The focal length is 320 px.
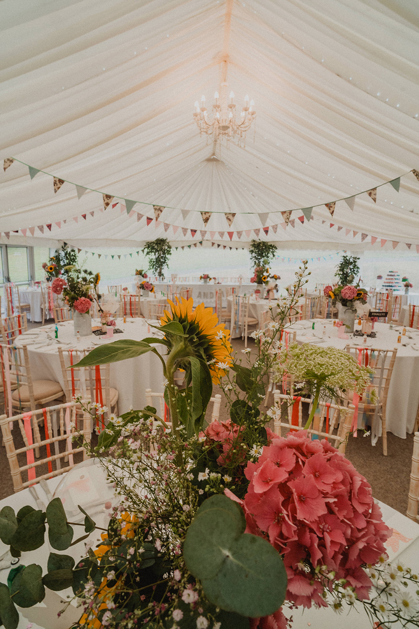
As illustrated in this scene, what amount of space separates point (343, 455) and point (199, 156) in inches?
234

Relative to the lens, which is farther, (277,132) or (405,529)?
(277,132)

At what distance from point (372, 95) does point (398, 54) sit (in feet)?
1.44

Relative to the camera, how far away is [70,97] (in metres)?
2.43

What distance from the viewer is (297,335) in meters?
3.67

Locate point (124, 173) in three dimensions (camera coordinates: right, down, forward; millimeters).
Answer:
(-1150, -1906, 4328)

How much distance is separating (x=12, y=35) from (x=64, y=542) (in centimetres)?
238

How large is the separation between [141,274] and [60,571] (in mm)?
7136

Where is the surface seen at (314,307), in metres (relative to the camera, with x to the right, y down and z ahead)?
(2.46, -0.16, 7.52)

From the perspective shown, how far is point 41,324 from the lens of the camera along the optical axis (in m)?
8.24

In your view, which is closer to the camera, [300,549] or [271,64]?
[300,549]

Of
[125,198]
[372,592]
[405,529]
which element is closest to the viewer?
[372,592]

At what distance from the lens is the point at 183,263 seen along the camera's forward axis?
1259cm

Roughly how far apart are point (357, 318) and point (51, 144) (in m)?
3.97

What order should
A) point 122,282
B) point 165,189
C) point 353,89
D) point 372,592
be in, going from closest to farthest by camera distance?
point 372,592
point 353,89
point 165,189
point 122,282

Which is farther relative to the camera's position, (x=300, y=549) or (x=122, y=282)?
(x=122, y=282)

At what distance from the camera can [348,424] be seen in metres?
1.40

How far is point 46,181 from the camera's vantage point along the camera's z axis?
3791 millimetres

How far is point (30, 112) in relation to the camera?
2369 mm

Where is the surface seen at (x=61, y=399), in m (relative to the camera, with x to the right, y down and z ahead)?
(-1.42, 0.81, 3.07)

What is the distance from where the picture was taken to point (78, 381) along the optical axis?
2.77 m

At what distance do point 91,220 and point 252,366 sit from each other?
25.8 ft

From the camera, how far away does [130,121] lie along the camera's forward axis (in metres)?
3.16
